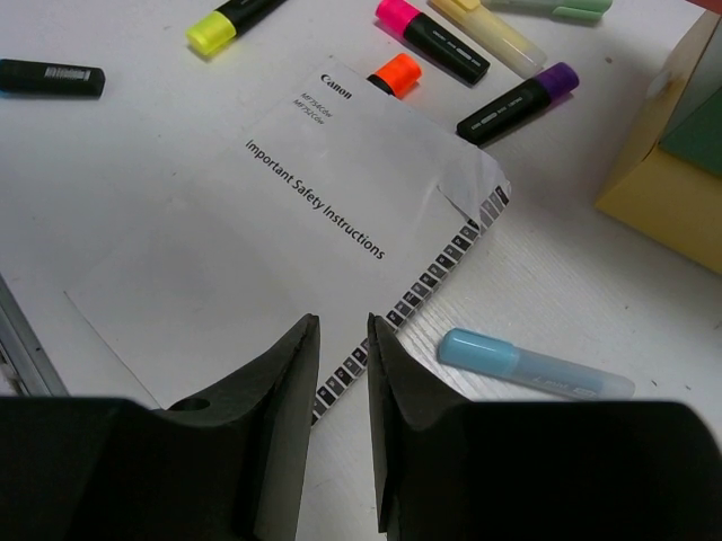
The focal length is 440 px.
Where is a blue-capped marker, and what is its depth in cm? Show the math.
Location: (465, 349)
Edge pixels: (441, 343), (632, 394)
Size in the image = √((632 − 441)² + (394 − 343)²) = 198 px
Physical size ≈ 12.0 cm
Distance = focal length × physical size / size in the image = 440 × 12.0 / 198 = 26.7 cm
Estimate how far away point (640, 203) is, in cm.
29.2
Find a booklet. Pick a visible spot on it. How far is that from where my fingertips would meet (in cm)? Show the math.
Where the fingertips would meet: pixel (342, 326), depth ≈ 14.9 cm
Booklet: pixel (340, 213), depth ≈ 29.7 cm
Forward = object depth − fingertip depth = 29.7 − 14.9 = 14.8 cm
Right of the fingertips ≈ -0.8 cm
Down from the fingertips ≈ -5.9 cm
Distance = √(forward² + right² + down²) = √(14.8² + (-0.8)² + (-5.9)²) = 16.0 cm
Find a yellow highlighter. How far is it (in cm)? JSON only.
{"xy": [475, 19], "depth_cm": 36.5}
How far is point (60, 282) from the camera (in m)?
0.298
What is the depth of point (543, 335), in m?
0.294
